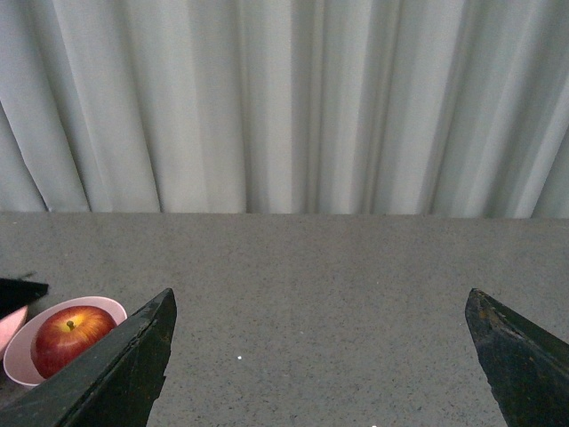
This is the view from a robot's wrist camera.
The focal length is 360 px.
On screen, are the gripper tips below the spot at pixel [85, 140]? Yes.
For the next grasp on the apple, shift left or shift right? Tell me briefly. Easy: left.
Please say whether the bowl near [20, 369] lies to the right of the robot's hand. no
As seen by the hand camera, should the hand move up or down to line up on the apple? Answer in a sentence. Go down to aim at the apple.
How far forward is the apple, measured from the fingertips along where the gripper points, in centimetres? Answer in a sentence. The apple is 16.4 cm ahead.
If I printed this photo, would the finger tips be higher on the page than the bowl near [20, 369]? Yes.
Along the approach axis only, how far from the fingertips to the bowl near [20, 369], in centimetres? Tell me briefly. Close to 16.7 cm.
